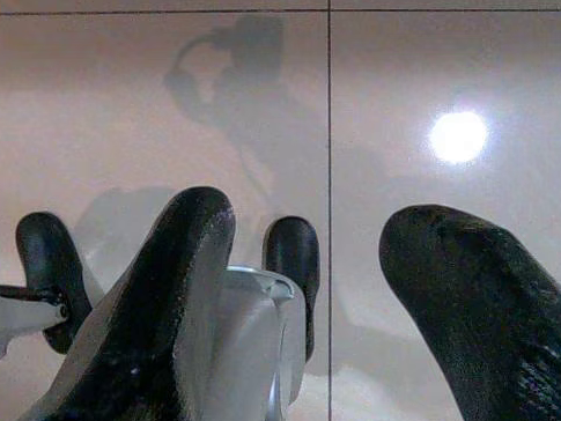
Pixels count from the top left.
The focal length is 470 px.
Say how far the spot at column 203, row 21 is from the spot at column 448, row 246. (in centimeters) 61.1 cm
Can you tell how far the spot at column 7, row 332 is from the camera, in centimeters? 47.2 cm
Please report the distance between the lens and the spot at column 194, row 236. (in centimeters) 7.5 cm
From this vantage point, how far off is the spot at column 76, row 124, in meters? 0.629 m
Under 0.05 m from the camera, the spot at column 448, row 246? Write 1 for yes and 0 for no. 0
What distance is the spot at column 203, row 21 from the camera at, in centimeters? 61.5 cm
